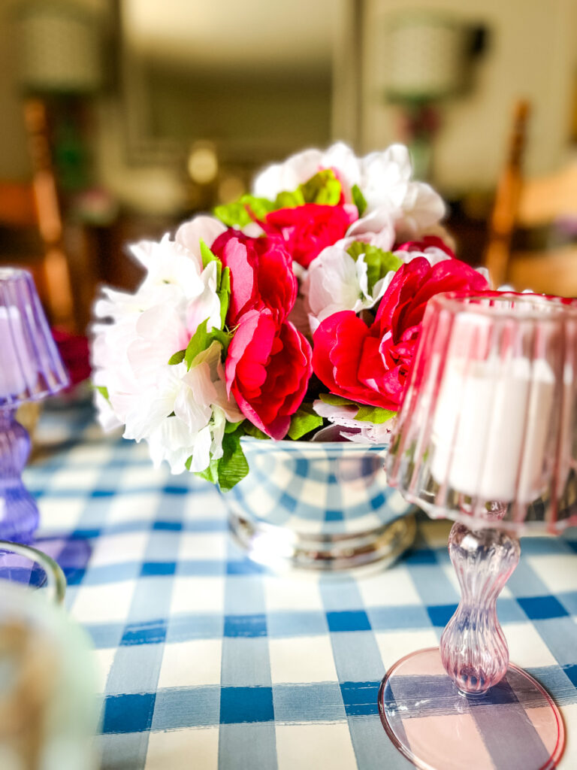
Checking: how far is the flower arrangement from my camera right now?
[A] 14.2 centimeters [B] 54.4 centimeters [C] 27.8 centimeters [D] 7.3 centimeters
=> [B] 54.4 centimeters
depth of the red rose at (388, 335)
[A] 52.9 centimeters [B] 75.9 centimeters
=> [A] 52.9 centimeters
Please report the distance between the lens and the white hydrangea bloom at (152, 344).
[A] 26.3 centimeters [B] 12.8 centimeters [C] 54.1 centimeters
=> [C] 54.1 centimeters
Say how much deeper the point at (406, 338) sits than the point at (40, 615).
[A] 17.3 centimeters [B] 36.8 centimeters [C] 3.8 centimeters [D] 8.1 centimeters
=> [A] 17.3 centimeters
